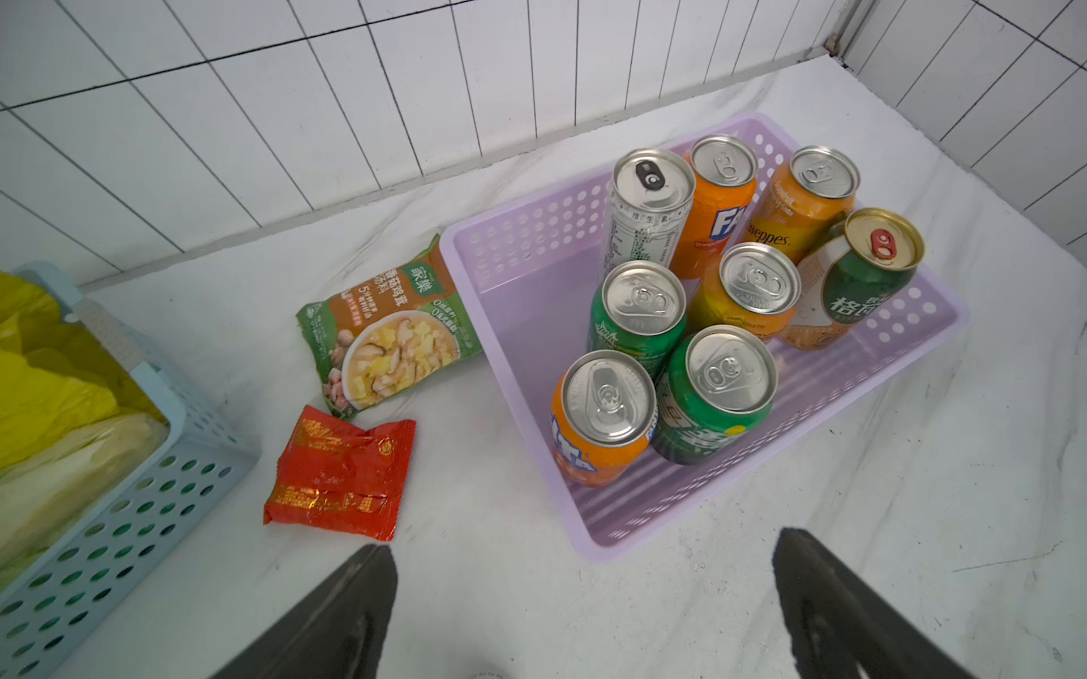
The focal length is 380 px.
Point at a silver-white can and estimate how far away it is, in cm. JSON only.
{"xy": [651, 187], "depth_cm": 24.3}
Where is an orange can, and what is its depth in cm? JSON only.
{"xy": [606, 394], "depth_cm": 21.3}
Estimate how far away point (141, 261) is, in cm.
40.2
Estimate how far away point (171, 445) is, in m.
0.232
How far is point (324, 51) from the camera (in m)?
0.338
